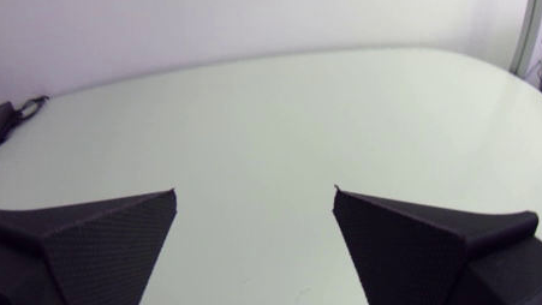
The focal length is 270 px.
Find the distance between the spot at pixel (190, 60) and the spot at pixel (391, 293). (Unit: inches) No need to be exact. 26 inches
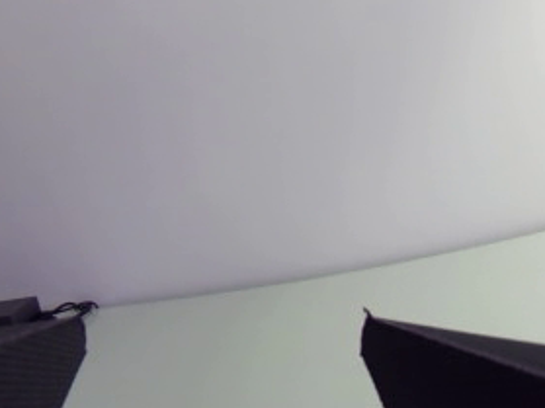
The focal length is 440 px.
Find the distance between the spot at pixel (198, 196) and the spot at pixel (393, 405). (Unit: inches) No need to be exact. 28 inches
